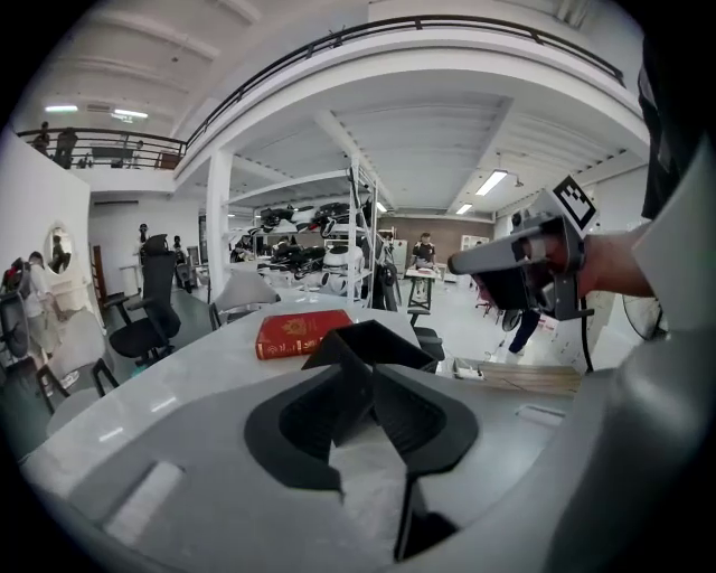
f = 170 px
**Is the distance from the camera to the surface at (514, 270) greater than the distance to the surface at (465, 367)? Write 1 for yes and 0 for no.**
0

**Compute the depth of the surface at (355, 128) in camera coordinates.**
1.82m

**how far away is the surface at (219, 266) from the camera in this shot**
2.00m

